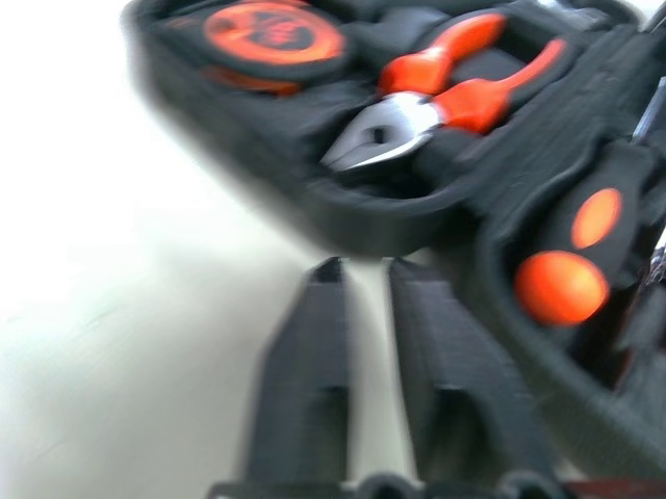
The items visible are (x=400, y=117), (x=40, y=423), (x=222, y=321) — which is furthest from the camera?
(x=400, y=117)

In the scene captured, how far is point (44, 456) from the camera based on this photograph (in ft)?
0.27

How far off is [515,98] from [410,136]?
55mm

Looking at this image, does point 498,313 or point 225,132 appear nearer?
point 498,313

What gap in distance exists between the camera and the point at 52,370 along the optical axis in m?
0.09

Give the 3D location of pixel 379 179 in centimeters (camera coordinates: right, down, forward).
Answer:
(1.4, -2.2, 12.8)

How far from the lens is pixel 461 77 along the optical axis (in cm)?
15.2

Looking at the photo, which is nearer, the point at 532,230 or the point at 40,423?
the point at 40,423

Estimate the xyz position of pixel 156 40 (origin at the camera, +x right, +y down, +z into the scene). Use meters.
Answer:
(-0.059, -0.071, 0.135)

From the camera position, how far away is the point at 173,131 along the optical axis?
13.7cm

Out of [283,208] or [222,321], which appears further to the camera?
[283,208]

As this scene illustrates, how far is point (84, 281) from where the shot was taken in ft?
0.34

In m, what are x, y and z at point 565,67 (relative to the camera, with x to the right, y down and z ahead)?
(0.101, -0.081, 0.177)

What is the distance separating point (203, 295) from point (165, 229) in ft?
0.07

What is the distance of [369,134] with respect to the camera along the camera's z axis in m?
0.13

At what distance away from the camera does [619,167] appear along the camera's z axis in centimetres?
13.5

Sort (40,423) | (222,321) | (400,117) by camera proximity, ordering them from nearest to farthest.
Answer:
(40,423) < (222,321) < (400,117)

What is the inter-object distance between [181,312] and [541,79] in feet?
0.53

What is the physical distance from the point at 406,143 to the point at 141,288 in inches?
3.56

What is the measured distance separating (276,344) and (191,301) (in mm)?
30

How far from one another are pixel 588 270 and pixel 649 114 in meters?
0.09

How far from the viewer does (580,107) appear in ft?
0.52

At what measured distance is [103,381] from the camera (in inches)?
3.64
